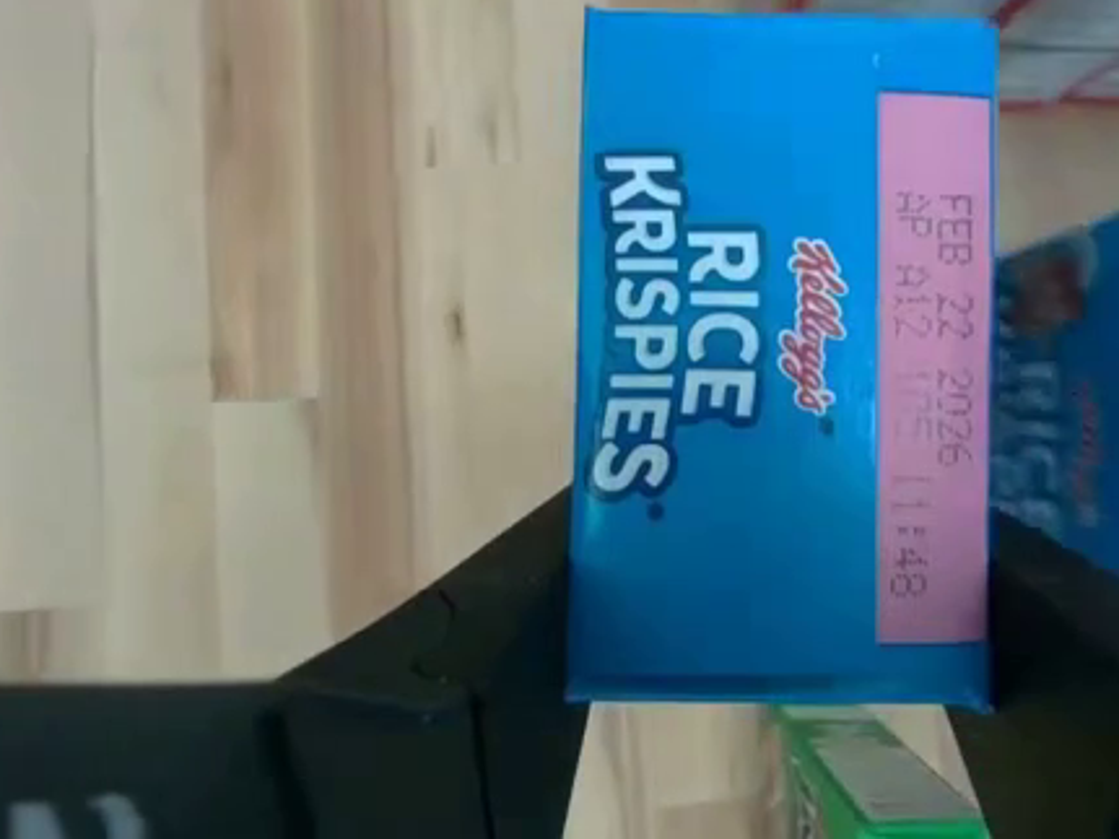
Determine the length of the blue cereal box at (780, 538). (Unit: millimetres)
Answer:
69 millimetres
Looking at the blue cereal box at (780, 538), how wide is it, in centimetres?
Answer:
4 centimetres
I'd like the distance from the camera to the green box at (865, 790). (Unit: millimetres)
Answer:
279 millimetres
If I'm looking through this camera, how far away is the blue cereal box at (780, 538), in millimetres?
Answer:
81 millimetres
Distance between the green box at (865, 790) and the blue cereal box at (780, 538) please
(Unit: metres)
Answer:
0.24 metres
